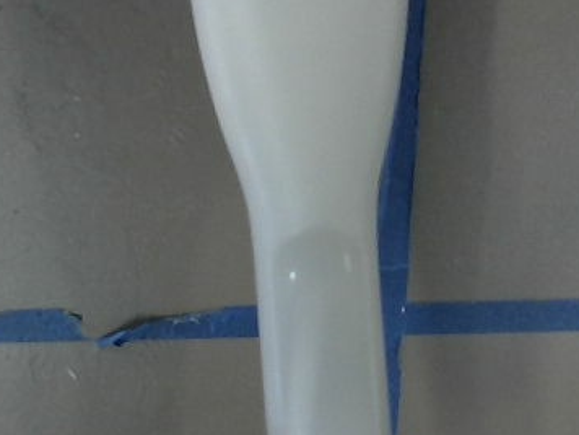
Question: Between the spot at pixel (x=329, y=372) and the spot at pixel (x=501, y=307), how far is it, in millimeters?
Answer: approx 91 mm

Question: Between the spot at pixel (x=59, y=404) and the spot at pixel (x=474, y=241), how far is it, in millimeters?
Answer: approx 123 mm

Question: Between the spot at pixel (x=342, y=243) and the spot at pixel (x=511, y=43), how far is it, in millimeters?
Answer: approx 83 mm

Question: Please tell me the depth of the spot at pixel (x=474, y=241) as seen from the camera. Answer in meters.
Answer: Its depth is about 0.202 m.

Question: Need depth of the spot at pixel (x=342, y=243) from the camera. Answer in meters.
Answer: About 0.134 m.

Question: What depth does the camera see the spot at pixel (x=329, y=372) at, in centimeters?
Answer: Somewhere near 13.4 cm.

